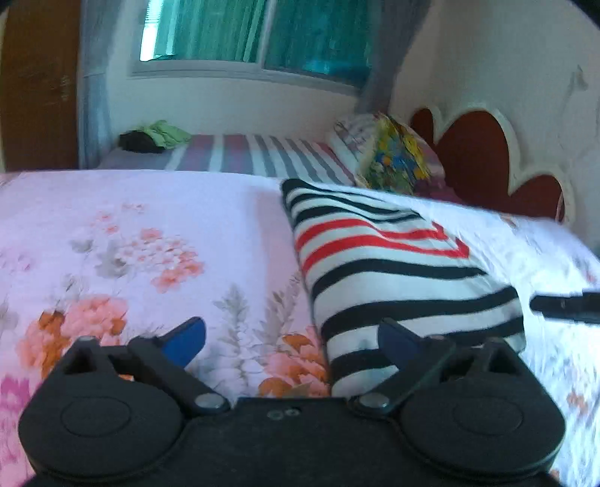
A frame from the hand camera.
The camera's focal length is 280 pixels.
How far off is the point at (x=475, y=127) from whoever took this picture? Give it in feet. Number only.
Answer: 3.8
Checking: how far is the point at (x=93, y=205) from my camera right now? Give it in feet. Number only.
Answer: 1.0
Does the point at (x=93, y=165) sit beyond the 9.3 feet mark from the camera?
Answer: No
